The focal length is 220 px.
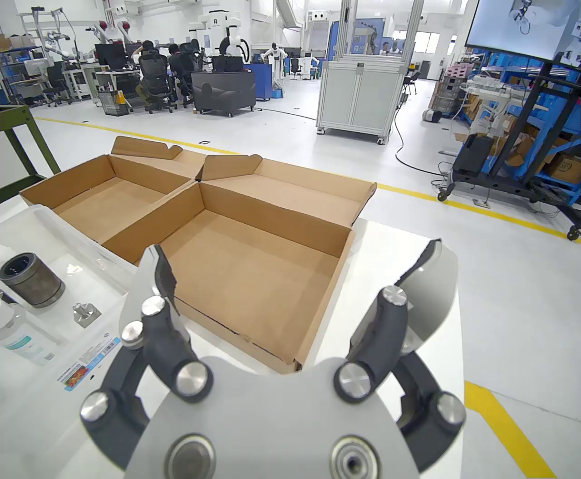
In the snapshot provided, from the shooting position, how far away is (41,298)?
299 mm

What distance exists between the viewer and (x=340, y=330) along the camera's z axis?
0.947 ft

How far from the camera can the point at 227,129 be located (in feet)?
10.238

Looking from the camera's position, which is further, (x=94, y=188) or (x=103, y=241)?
(x=94, y=188)

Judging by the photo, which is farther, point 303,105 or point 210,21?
point 303,105

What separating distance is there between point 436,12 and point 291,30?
13.164 feet

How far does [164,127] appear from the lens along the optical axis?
10.399 feet

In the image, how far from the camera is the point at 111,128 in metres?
3.095

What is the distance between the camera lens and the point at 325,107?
2.915 metres

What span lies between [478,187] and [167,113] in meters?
4.779

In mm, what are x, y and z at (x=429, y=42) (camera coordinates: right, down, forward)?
(3618, -4591, 4785)

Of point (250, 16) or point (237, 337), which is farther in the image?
point (250, 16)

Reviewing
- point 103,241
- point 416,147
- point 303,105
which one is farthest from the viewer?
point 303,105

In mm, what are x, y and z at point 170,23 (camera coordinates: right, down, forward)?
(-2775, -5239, 5076)

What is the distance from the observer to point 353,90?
2675mm

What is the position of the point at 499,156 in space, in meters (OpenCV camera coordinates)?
(1.740, -0.595, 1.571)

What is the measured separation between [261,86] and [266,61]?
3.603 feet

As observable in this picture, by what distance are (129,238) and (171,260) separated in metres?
0.073

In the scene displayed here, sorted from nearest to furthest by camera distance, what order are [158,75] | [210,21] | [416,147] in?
[416,147] → [210,21] → [158,75]

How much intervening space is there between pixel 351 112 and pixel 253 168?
281.4 cm

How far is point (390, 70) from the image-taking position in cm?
238.7

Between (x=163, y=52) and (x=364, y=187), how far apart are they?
5.455m

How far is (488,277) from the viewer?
1.099m
